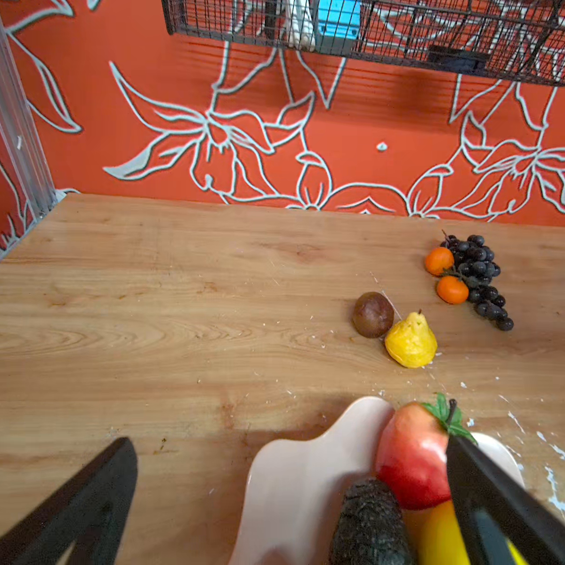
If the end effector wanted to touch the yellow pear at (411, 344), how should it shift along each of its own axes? Right by 141 mm, down by 139 mm and forward by 221 mm.
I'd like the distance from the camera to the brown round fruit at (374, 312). 384 mm.
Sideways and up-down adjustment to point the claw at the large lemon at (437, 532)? Right by 92 mm and down by 133 mm.
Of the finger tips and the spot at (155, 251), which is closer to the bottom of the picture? The finger tips.
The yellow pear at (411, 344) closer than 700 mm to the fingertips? Yes.
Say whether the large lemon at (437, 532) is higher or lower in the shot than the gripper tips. Lower.
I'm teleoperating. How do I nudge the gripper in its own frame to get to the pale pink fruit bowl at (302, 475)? Right by 11 mm, down by 145 mm and forward by 86 mm.
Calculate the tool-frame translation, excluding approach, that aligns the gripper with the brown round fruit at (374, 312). Right by 107 mm and down by 126 mm.
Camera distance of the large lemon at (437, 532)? 194 mm.
